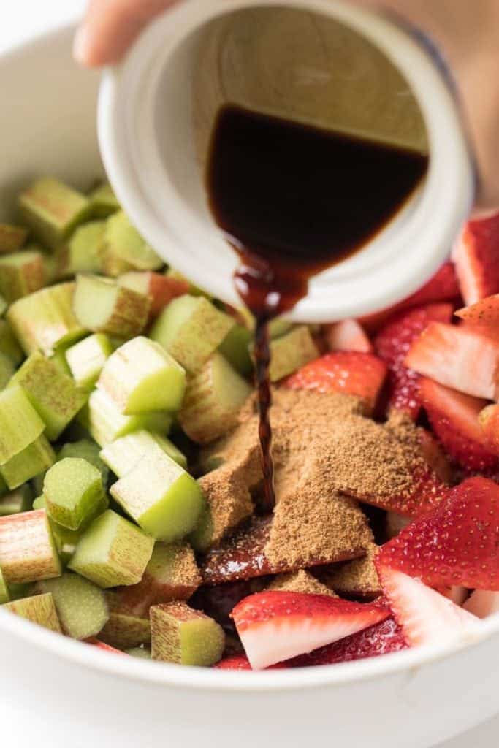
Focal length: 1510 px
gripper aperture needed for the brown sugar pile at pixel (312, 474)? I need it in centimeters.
4

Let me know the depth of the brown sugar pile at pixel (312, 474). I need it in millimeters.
304

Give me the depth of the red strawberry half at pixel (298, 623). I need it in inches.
11

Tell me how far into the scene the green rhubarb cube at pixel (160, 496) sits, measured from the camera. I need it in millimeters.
296

